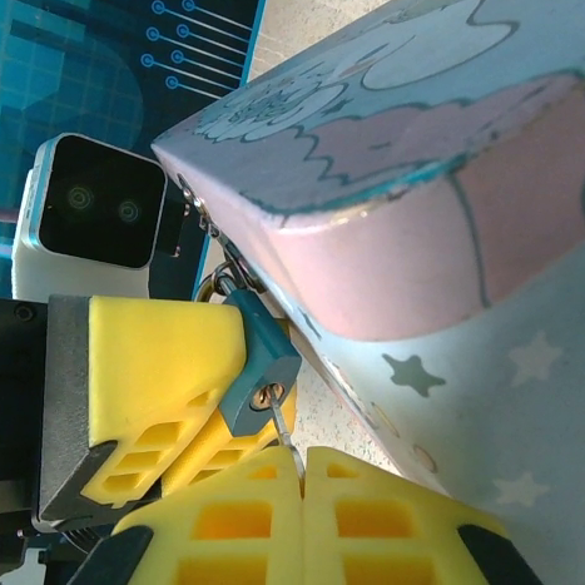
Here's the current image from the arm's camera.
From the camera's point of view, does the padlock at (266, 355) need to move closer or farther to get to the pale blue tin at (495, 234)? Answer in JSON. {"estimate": "closer"}
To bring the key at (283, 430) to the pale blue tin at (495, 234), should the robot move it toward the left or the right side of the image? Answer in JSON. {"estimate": "right"}
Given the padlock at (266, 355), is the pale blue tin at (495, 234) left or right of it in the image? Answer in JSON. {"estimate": "right"}
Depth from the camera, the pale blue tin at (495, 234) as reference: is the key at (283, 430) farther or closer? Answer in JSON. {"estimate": "farther"}
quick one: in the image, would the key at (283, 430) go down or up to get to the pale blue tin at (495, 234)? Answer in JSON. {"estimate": "up"}
